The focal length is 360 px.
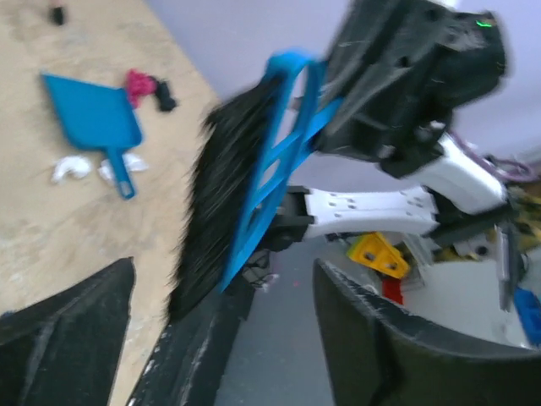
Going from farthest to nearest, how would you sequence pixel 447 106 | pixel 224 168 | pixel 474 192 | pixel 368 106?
pixel 474 192 → pixel 447 106 → pixel 368 106 → pixel 224 168

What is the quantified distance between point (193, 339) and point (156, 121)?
0.340 meters

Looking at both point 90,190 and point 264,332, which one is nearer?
point 90,190

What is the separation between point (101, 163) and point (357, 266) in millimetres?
740

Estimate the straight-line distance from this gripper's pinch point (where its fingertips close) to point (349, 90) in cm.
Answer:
12.6

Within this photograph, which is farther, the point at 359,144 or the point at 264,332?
the point at 264,332

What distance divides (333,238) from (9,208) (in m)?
0.730

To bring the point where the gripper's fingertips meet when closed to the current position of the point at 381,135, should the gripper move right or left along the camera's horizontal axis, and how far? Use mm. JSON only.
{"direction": "right", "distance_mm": 91}

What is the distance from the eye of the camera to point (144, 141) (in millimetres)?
540

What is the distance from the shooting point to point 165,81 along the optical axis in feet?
1.990

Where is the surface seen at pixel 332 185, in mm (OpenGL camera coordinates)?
(144, 40, -868)

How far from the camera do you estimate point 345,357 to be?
0.337ft

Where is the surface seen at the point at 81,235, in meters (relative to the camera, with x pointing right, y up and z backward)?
(-0.220, -0.038, -0.405)

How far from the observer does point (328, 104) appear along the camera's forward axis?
19.8cm

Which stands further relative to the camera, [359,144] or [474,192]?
[474,192]

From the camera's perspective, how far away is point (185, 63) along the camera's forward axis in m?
0.701

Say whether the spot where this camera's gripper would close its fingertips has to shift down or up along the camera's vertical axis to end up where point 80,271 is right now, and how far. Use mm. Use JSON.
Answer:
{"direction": "down", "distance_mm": 52}

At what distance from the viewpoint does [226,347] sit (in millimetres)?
518

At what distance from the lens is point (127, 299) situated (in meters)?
0.133

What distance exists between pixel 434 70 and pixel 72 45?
1.568ft

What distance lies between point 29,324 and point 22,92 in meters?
0.436

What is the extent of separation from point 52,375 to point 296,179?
81.2 centimetres

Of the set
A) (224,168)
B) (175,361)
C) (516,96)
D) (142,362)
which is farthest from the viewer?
(516,96)

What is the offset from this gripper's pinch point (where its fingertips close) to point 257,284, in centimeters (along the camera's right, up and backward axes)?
(-0.4, -11.5, -48.0)

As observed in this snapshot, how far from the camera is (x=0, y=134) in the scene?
36.8 cm

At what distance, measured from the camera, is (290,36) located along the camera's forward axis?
67.3cm

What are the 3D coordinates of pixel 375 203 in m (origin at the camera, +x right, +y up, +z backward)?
(0.157, -0.001, -0.558)
